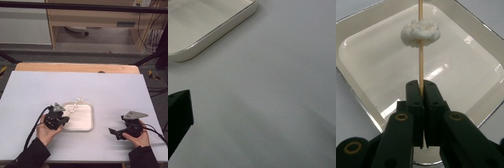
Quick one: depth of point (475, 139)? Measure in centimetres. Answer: ~5.7 centimetres
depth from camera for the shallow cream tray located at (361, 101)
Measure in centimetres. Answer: ~10.9 centimetres
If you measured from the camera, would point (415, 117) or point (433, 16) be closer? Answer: Point (415, 117)
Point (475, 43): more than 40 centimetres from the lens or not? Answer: No
